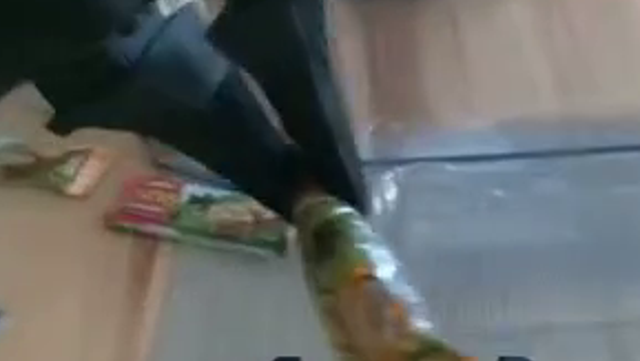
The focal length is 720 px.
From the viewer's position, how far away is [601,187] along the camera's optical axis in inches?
15.69

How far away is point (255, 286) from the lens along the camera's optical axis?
376mm

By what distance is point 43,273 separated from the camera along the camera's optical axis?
1.312ft

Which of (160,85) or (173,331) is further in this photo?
(173,331)

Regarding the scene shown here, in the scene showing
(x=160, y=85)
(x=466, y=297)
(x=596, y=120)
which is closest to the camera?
(x=160, y=85)

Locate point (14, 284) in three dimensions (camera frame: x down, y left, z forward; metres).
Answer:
(0.058, 0.169, 0.396)

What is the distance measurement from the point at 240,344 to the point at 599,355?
0.171 m

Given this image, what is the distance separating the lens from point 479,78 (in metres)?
0.480

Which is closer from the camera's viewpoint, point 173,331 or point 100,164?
point 173,331

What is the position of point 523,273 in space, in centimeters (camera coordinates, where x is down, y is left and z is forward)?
(4.8, -10.4, 36.3)

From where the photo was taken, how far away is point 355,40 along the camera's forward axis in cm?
52.5

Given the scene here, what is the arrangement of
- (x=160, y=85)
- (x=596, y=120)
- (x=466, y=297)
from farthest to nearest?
1. (x=596, y=120)
2. (x=466, y=297)
3. (x=160, y=85)

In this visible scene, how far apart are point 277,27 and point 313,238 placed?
53mm

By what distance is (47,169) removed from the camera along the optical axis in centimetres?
45.3

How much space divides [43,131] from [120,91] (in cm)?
32.7

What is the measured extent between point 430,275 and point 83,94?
227 millimetres

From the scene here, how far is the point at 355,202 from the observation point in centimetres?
20.1

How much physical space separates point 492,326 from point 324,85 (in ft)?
0.639

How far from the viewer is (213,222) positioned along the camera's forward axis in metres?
0.410

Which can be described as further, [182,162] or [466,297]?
[182,162]

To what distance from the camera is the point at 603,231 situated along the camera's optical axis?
376 millimetres

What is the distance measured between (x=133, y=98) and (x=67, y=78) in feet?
0.054

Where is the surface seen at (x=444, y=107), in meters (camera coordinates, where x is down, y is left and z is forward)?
(-0.045, -0.078, 0.462)
